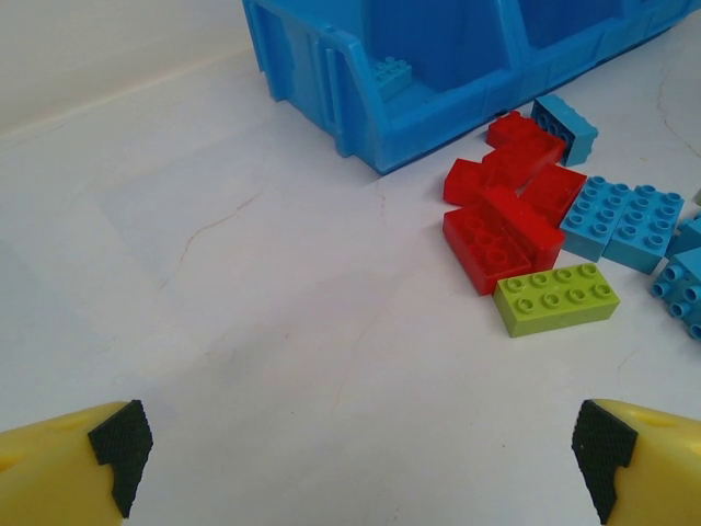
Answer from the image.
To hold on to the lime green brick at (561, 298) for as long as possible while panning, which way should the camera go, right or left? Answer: Right.
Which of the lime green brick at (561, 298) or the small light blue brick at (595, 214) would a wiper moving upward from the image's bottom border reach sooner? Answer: The lime green brick.
